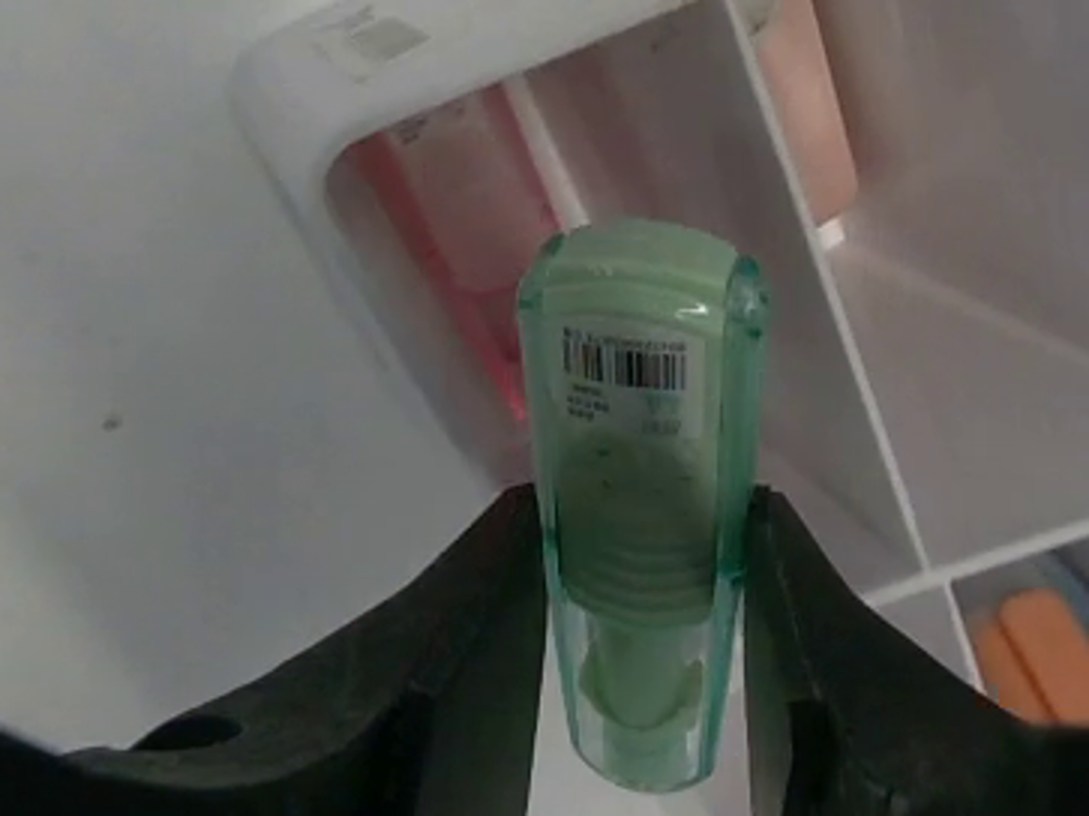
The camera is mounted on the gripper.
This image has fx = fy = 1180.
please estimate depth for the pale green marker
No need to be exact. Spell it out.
Twelve centimetres
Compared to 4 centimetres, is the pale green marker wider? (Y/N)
N
